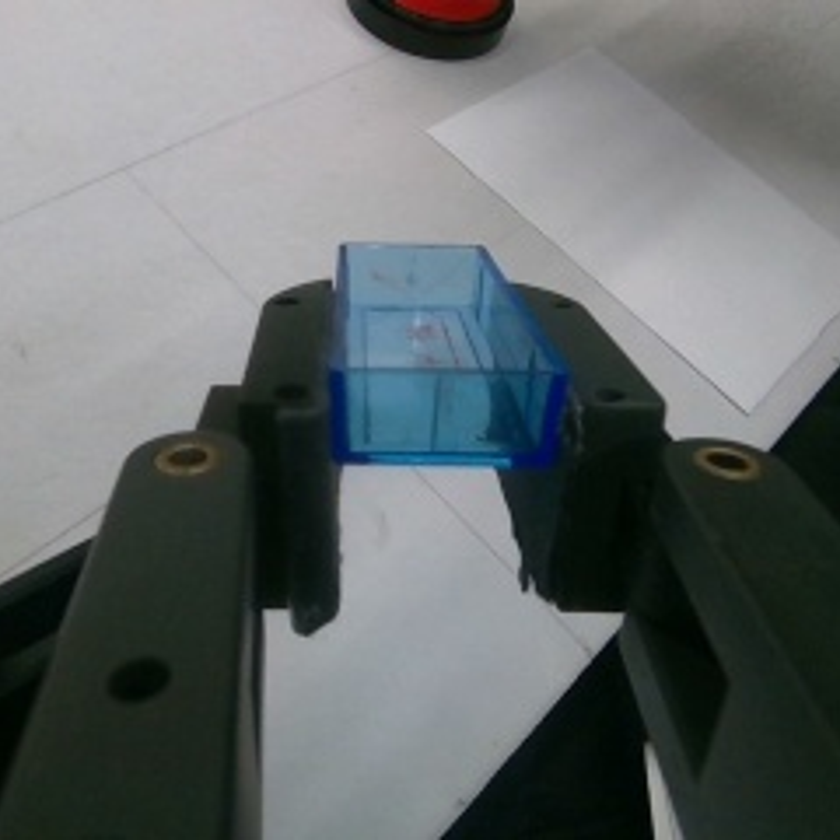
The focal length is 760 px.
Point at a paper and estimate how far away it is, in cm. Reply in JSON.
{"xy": [705, 253], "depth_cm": 27.5}
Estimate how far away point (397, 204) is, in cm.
25.7
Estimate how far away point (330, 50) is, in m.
0.290
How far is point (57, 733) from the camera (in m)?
0.048
